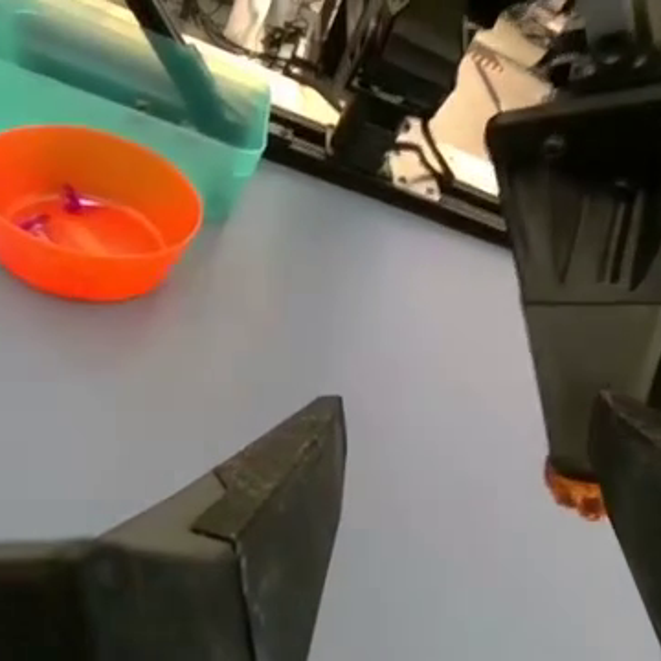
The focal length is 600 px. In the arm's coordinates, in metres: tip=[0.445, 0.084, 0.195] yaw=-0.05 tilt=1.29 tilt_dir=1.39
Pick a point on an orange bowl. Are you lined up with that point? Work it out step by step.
Orange bowl: at (85, 210)
Where the gripper would land if it went straight down: below the picture
Offset right in the picture ≈ -0.154 m
Offset up in the picture ≈ 0.266 m
Picture right, in the arm's axes = (cos(yaw), sin(yaw)) = (cos(-0.05), sin(-0.05)) = (0.999, -0.050)
Picture up, in the arm's axes = (-sin(yaw), cos(yaw)) = (0.050, 0.999)
Move = offset right × picture right + offset up × picture up = -0.154 × (0.999, -0.050) + 0.266 × (0.050, 0.999) = (-0.141, 0.273) m
Target = tip + move = (0.445, 0.084) + (-0.141, 0.273) = (0.304, 0.357) m
Distance to move = √((-0.141)² + 0.273²) = 0.307 m
Lined up (within 0.02 m)? 0.307 ≥ 0.02, so no
